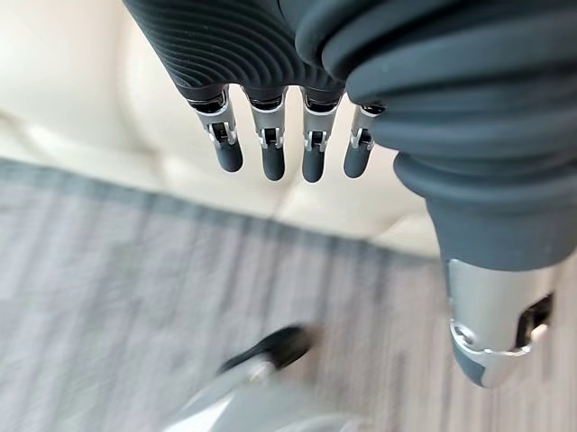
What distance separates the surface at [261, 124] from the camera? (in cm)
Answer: 14
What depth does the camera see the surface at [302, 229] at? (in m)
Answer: 0.65
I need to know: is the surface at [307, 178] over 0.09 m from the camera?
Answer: yes
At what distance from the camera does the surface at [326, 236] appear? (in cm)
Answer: 66
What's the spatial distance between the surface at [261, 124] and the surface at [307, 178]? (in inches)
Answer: 2
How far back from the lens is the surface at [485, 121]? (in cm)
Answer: 4
